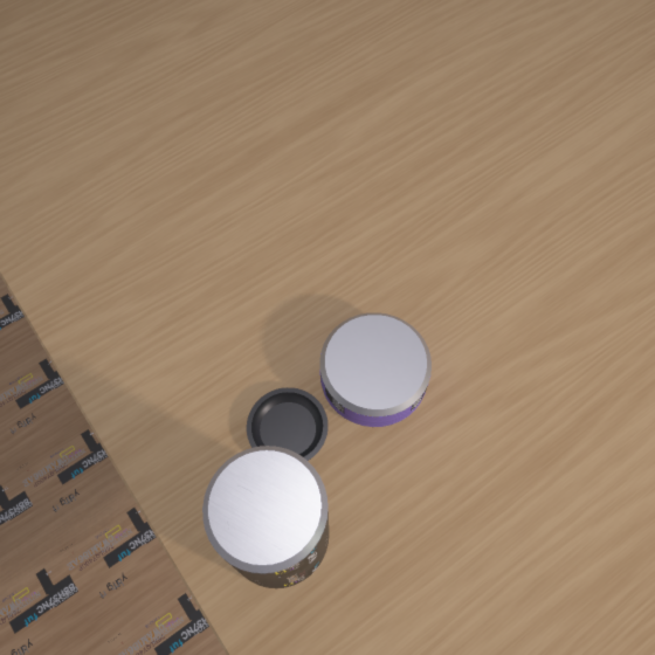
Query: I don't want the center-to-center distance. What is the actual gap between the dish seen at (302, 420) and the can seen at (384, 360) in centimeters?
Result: 0.6 centimetres
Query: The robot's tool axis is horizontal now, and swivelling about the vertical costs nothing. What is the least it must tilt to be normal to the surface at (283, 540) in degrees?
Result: 90°
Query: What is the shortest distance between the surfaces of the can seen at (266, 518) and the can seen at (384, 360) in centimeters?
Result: 6.2 centimetres
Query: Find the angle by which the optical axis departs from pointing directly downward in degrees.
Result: 25°
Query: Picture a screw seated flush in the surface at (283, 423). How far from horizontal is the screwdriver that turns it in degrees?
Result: 90°
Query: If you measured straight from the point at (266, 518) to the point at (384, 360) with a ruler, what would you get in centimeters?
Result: 16.8 centimetres
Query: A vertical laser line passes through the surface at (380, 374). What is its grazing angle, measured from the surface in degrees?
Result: 90°
